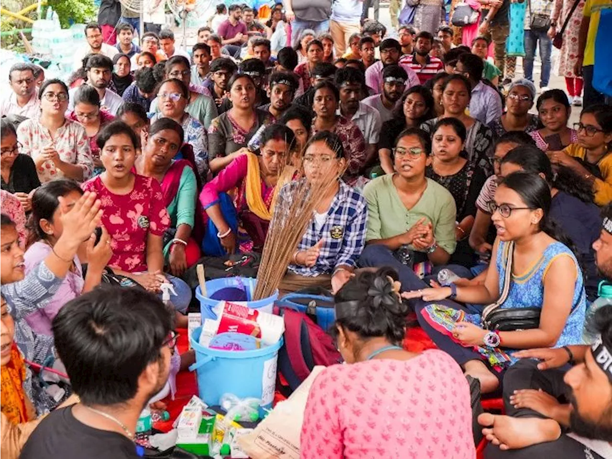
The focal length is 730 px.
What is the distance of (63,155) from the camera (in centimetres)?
420

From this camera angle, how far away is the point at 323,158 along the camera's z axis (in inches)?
128

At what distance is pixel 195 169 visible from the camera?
3.92 m

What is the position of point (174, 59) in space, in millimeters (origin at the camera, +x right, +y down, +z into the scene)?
(-994, -1291, 5555)

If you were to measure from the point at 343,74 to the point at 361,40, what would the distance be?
1.93 m

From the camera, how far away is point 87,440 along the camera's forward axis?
4.55 feet

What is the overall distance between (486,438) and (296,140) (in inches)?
79.9

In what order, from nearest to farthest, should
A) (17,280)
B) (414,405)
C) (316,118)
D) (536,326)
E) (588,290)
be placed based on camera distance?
(414,405) < (17,280) < (536,326) < (588,290) < (316,118)

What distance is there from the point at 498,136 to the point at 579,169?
1135 millimetres

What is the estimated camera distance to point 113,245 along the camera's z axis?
10.5ft

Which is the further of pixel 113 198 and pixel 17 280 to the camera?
pixel 113 198

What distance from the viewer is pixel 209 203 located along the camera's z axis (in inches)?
144

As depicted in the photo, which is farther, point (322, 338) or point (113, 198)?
point (113, 198)

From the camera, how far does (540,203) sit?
8.34 feet

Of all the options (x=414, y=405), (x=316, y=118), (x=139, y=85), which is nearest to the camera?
(x=414, y=405)

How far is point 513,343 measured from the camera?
2.52m

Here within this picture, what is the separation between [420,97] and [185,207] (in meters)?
1.87

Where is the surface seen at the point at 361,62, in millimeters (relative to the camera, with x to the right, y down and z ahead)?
(485, -1468, 6441)

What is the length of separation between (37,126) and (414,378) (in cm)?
333

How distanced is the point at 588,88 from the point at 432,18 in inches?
162

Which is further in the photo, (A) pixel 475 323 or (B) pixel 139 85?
(B) pixel 139 85

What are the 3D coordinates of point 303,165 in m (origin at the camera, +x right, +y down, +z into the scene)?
(-0.01, -0.29, 3.33)

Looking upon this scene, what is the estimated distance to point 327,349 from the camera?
2.63 metres
